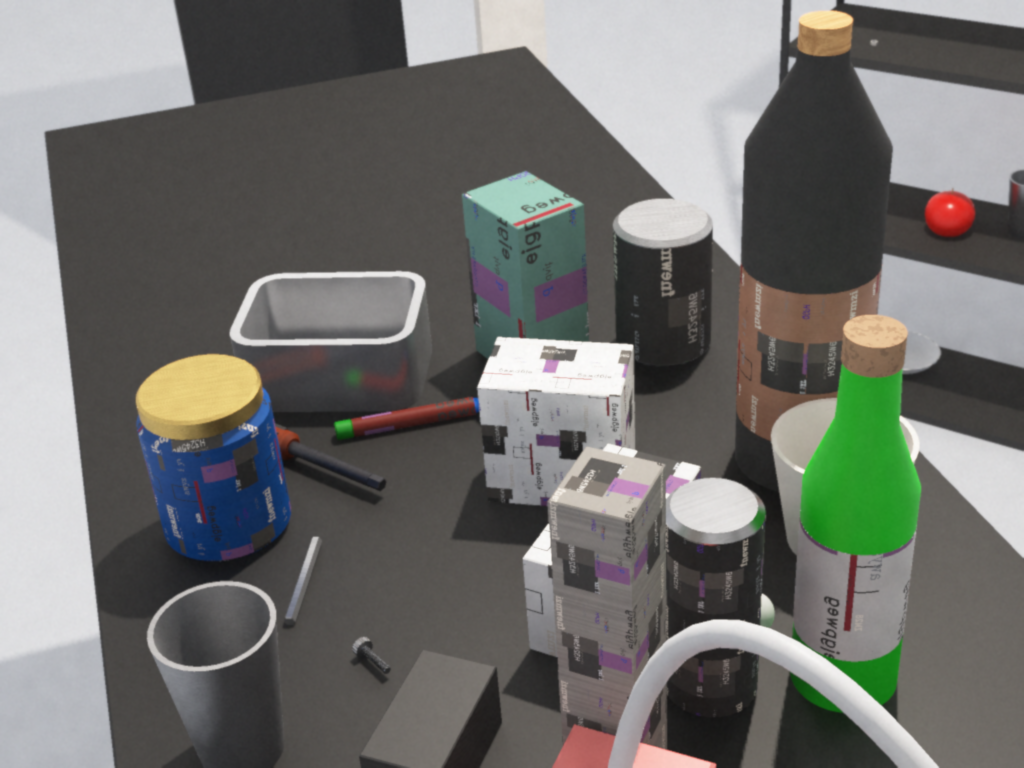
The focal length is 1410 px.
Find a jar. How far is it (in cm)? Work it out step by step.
Position in the image: (213, 457)
Edges: (192, 357), (232, 559)
Size in the image = √((232 − 192)² + (559 − 357)²) = 206 px
True size ≈ 13.3 cm
Depth = focal length × true size / size in the image = 1410 × 13.3 / 206 = 91.0 cm
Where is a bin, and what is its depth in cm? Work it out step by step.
Position in the image: (336, 361)
Edges: (232, 344), (430, 340)
Size in the image = √((430 − 232)² + (344 − 340)²) = 198 px
True size ≈ 15.1 cm
Depth = focal length × true size / size in the image = 1410 × 15.1 / 198 = 107.5 cm
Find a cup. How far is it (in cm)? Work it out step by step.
Position in the image: (232, 691)
Edges: (164, 680), (279, 672)
Size in the image = √((279 − 164)² + (680 − 672)²) = 115 px
True size ≈ 6.0 cm
Depth = focal length × true size / size in the image = 1410 × 6.0 / 115 = 73.6 cm
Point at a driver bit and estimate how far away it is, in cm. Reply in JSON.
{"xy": [302, 581], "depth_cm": 89.5}
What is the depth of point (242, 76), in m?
2.494
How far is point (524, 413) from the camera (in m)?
0.911
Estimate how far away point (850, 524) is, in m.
0.711
